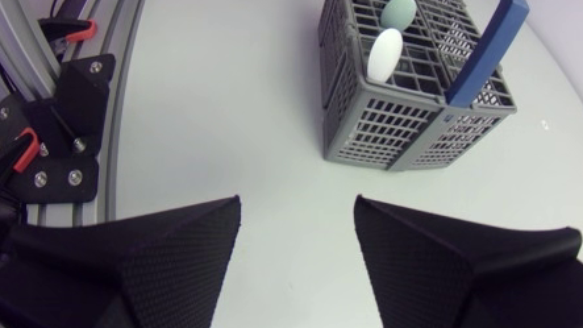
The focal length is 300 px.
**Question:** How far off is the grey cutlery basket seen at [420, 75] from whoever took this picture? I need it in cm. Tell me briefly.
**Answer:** The range from the camera to the grey cutlery basket seen at [420, 75] is 20.5 cm.

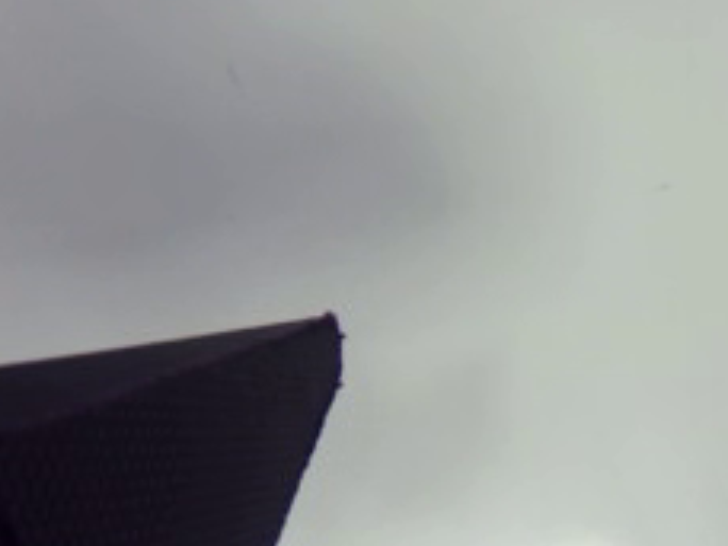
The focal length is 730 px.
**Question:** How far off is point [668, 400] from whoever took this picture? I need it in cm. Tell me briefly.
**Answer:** The range from the camera to point [668, 400] is 20.5 cm.

